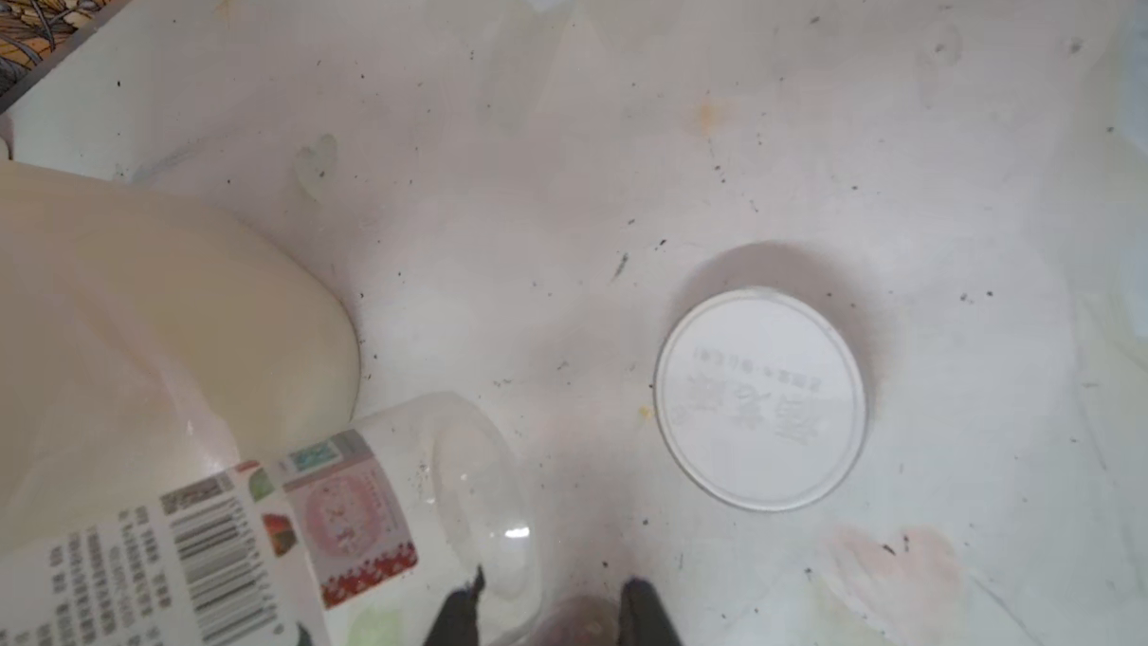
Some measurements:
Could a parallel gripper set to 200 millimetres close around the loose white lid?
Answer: Yes.
